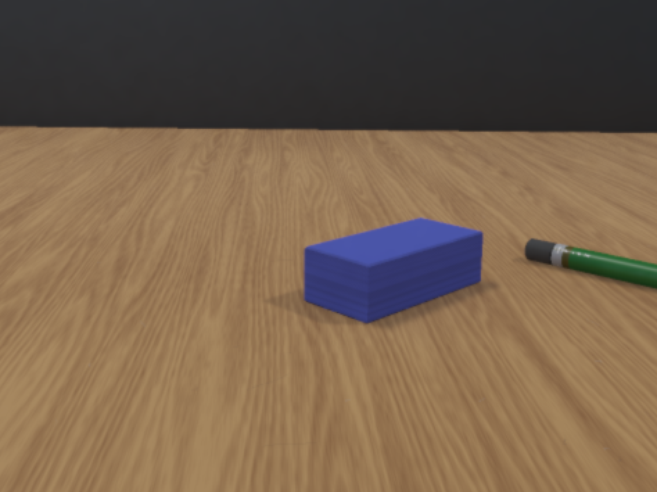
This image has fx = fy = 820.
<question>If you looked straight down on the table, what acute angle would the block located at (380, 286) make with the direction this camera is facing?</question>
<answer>44 deg.</answer>
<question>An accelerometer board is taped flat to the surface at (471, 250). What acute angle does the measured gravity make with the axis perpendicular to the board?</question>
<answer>90 deg.</answer>
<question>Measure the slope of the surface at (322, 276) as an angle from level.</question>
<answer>90 deg.</answer>
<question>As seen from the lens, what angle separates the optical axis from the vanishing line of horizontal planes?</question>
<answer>16 deg.</answer>
